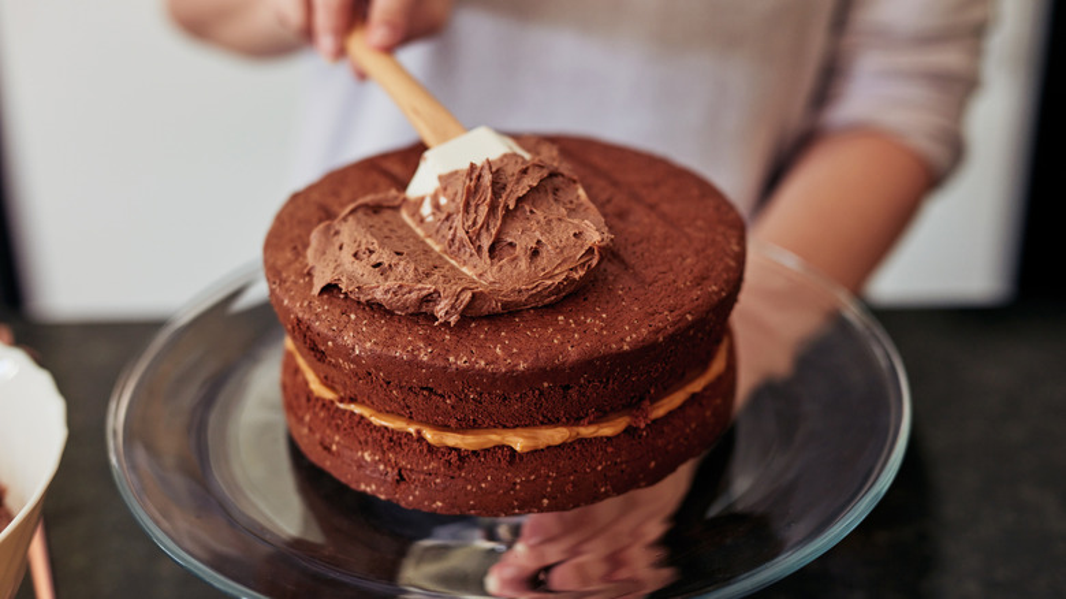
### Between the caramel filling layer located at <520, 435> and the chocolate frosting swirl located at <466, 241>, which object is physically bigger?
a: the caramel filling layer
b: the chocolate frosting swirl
a

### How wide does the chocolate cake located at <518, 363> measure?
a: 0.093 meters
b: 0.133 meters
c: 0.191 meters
c

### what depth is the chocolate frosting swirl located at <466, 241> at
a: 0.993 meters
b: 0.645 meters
b

